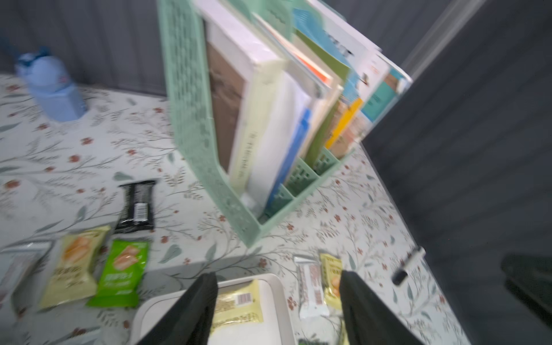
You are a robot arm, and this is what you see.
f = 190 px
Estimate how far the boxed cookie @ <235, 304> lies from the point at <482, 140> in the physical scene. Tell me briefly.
Close to 0.612 m.
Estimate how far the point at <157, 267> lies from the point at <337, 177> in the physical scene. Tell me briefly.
Close to 0.446 m.
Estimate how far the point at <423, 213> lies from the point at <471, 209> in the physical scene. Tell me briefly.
Close to 0.110 m.
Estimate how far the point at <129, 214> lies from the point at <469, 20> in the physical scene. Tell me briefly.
Close to 0.832 m.
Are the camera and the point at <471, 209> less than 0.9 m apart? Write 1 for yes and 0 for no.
1
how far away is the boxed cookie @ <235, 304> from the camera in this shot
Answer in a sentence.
It's 0.280 m away.
